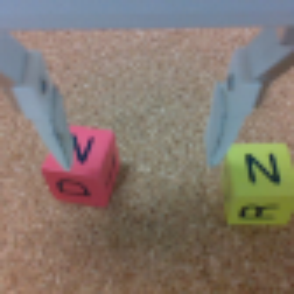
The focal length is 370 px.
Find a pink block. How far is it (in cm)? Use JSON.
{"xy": [92, 176], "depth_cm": 20.7}
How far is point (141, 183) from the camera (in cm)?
24.4
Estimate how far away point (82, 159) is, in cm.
21.1
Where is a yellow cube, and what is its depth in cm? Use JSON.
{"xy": [257, 180], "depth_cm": 19.9}
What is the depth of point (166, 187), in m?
0.241
